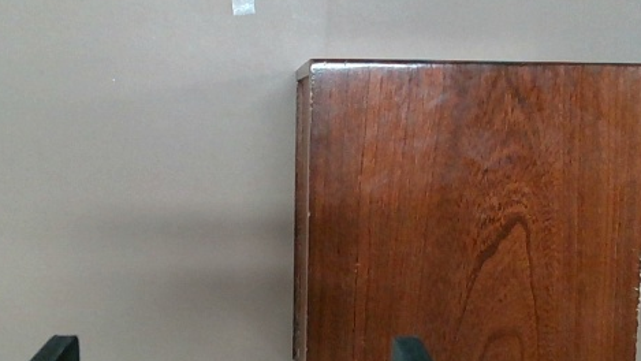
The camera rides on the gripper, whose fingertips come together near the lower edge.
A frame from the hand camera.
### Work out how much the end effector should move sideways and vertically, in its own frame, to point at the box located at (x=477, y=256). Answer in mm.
166 millimeters to the right, 36 millimeters down

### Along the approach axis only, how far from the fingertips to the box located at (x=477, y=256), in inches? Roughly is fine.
roughly 9 inches

